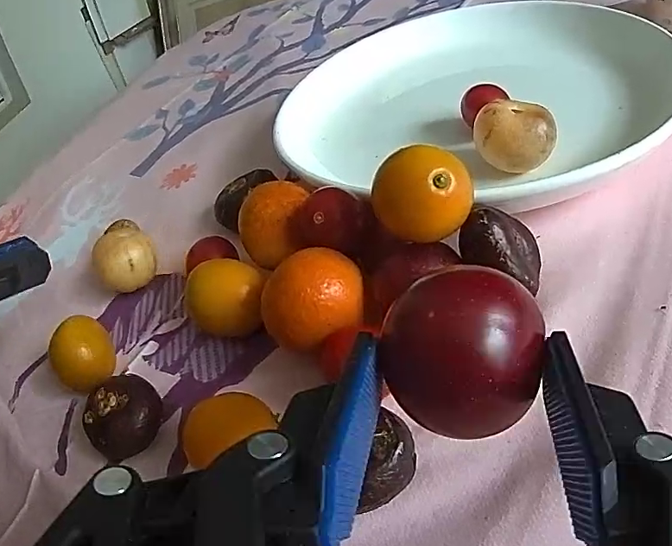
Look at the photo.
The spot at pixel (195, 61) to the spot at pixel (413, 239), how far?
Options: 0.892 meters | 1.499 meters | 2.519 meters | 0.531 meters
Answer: 0.531 meters
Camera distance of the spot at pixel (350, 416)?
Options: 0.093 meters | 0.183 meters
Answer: 0.093 meters
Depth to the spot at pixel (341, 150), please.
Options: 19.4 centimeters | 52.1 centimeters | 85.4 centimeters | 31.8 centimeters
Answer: 31.8 centimeters
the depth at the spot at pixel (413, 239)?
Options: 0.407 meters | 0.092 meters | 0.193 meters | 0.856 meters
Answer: 0.193 meters
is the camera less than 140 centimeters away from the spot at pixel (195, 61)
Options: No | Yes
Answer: Yes
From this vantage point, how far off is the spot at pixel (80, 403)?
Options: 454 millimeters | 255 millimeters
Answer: 255 millimeters
